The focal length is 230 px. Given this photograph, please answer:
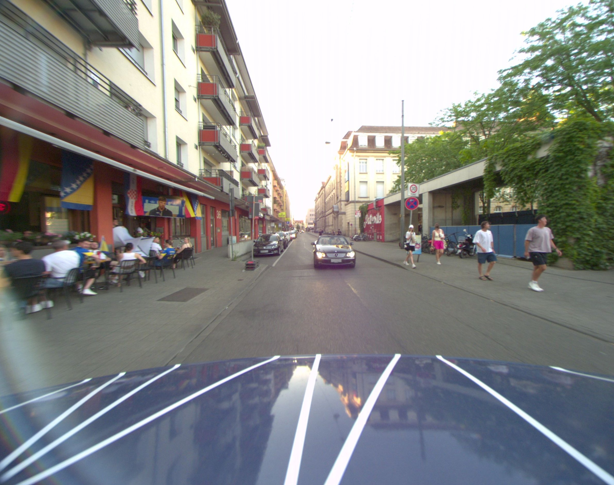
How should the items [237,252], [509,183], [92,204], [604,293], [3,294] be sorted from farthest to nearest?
[237,252], [509,183], [92,204], [604,293], [3,294]

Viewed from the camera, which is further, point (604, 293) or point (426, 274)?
point (426, 274)

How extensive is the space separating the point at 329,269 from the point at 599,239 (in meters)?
9.50

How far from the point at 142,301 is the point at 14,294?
2231mm

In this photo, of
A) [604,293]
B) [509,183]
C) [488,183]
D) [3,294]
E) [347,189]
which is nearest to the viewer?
[3,294]

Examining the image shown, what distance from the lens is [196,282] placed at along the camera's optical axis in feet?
26.4

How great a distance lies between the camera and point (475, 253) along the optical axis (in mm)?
7011

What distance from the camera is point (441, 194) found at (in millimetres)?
16013

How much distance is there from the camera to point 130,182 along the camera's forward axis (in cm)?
853

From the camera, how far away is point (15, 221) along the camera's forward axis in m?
10.6

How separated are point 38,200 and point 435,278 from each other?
38.2ft

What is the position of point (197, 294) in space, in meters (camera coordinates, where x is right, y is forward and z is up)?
(-2.96, 6.59, -1.41)

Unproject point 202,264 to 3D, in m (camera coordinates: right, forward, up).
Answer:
(-4.88, 11.34, -1.03)

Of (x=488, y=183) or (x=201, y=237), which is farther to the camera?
(x=201, y=237)

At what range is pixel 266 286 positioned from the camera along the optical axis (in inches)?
296

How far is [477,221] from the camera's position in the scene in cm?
1676

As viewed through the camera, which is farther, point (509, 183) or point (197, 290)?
point (509, 183)

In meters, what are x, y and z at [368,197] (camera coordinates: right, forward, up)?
(12.53, 46.08, 9.03)

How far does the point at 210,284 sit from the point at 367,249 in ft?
46.4

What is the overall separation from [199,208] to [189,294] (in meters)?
9.28

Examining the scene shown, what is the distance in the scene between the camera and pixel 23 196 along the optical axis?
5.84 meters

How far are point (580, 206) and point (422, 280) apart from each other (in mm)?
5913

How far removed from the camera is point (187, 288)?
284 inches
